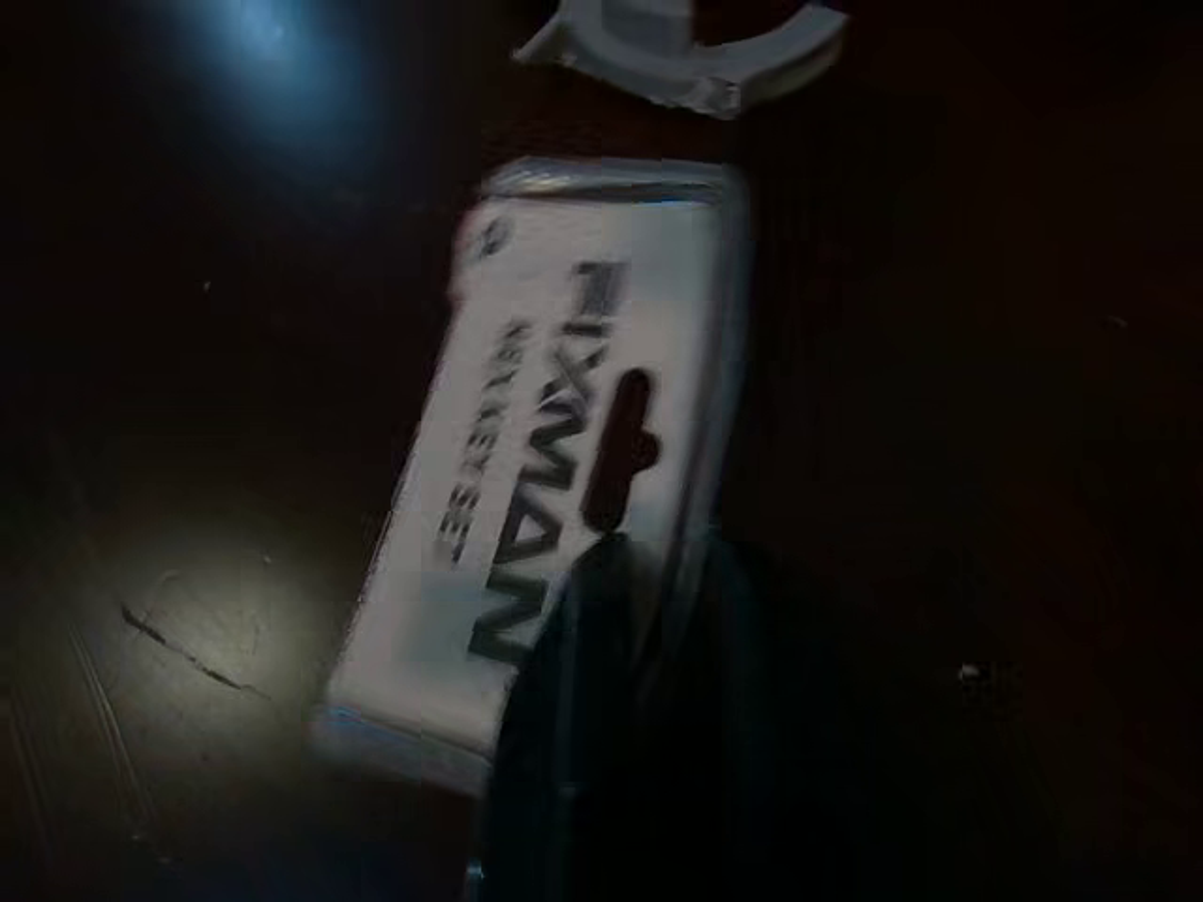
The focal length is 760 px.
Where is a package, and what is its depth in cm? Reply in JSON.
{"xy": [598, 271], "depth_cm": 13.0}
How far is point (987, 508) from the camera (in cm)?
11.7
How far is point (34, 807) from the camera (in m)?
0.121
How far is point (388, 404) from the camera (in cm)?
14.3
